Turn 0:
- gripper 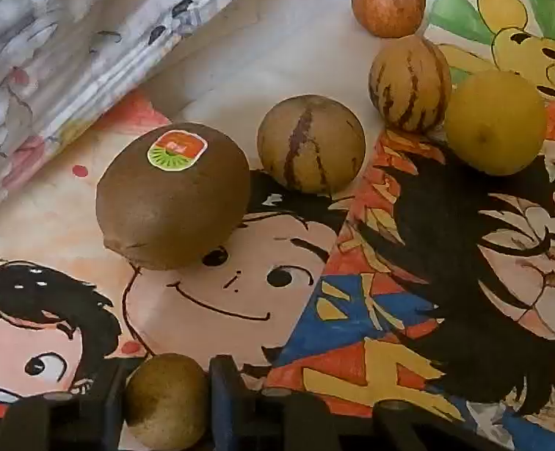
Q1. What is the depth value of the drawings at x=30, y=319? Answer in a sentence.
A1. The drawings at x=30, y=319 sits 18.2 cm from the camera.

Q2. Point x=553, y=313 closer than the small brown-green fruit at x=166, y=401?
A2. no

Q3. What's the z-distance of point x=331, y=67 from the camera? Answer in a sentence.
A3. Relative to the camera, point x=331, y=67 sits at a depth of 37.5 cm.

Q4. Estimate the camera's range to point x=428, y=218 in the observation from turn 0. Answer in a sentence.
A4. The depth of point x=428, y=218 in the observation from turn 0 is 24.7 cm.

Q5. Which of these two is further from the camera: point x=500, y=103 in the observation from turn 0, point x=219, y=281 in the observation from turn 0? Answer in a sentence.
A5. Seen from the camera, of point x=500, y=103 in the observation from turn 0 and point x=219, y=281 in the observation from turn 0 the further one is point x=500, y=103 in the observation from turn 0.

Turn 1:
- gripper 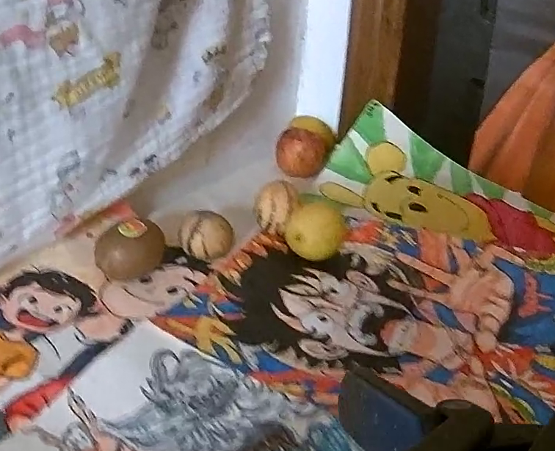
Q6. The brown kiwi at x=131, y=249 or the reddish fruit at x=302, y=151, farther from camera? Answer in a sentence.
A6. Between the brown kiwi at x=131, y=249 and the reddish fruit at x=302, y=151, the object deeper in the scene is the reddish fruit.

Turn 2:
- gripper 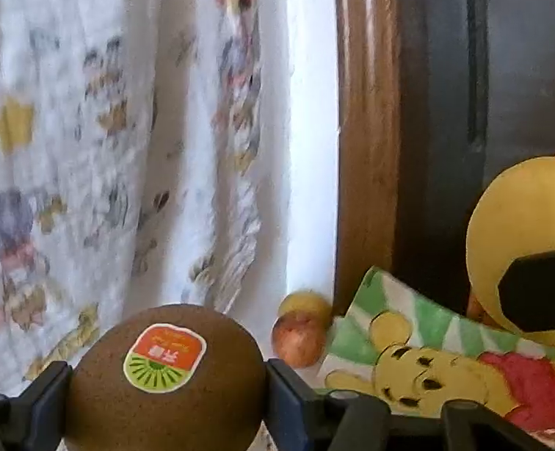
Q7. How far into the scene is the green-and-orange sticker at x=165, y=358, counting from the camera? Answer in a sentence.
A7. The estimated depth of the green-and-orange sticker at x=165, y=358 from the camera is 12.5 cm.

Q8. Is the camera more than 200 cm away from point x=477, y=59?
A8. no

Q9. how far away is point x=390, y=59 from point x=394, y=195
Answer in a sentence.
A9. Between point x=394, y=195 and point x=390, y=59, the distance is 16.4 cm.

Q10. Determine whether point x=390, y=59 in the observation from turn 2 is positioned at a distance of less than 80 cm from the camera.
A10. yes

